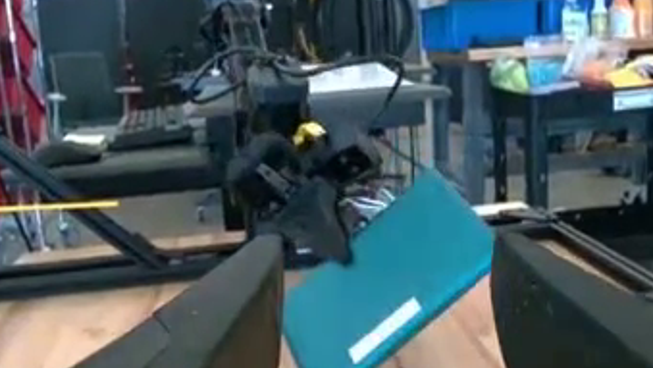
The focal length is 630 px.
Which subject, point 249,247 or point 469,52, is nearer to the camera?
point 249,247

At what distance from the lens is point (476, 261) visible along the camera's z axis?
46.2 cm

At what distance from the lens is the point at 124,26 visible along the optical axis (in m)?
4.02

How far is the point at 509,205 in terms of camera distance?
944 millimetres

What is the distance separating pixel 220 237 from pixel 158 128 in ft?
1.31

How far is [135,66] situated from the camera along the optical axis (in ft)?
13.45

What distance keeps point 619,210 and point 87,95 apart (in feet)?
10.10

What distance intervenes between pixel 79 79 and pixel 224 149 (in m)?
3.15

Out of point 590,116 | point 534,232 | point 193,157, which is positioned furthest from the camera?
point 590,116

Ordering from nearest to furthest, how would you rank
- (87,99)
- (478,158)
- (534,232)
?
(534,232), (478,158), (87,99)

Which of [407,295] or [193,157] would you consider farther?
[193,157]

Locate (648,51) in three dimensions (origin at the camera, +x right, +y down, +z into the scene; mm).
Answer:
(1387, -573, 2649)

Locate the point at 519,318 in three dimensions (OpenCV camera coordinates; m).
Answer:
(0.029, 0.020, 0.094)

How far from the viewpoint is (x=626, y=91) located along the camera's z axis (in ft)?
7.79

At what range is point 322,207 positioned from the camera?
55.6 centimetres

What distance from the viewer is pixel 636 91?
7.800 feet

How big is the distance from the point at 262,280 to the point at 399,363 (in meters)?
0.49

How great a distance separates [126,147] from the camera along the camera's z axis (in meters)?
1.16

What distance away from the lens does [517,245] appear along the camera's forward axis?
0.324ft

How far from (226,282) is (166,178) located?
1.00 meters

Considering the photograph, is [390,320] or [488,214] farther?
[488,214]

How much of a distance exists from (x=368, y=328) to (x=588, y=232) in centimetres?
233.0

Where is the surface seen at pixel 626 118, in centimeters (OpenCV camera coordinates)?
(120.1, -26.2, 247.3)
